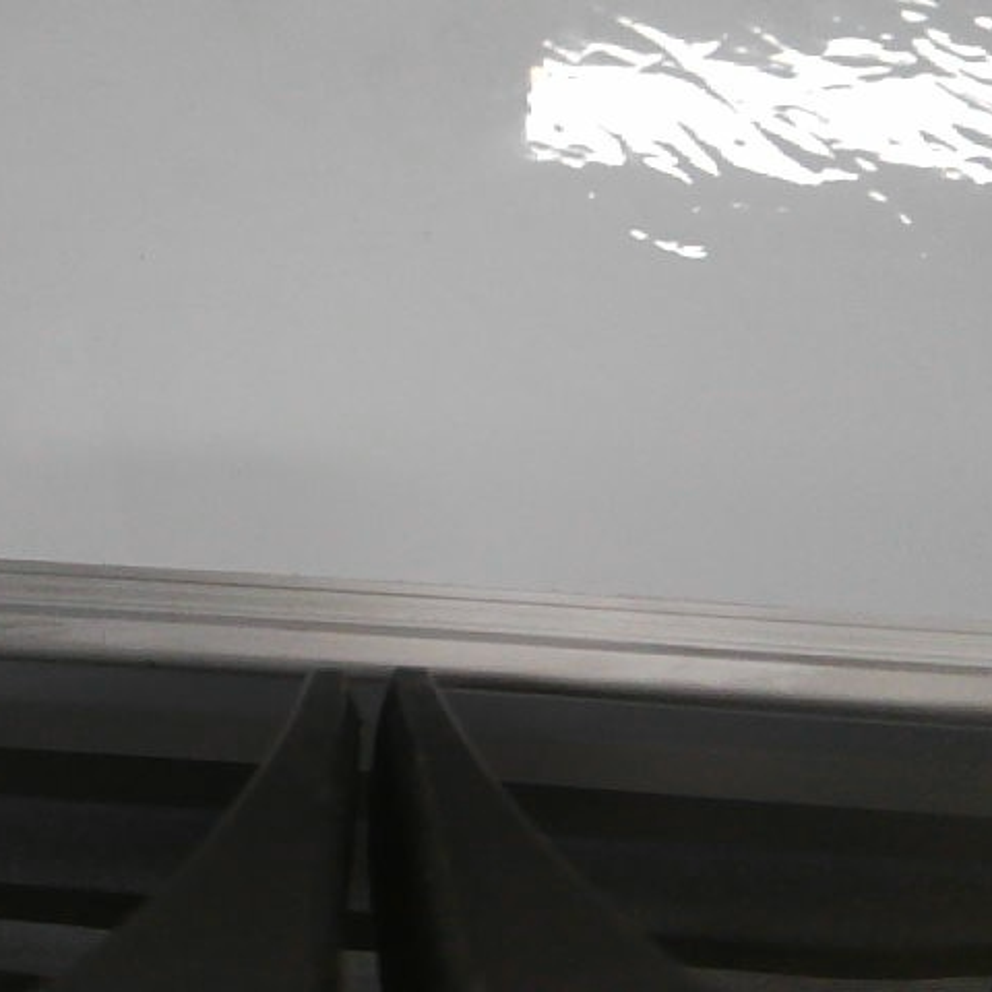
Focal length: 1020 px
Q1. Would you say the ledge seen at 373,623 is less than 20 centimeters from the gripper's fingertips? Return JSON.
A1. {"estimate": true}

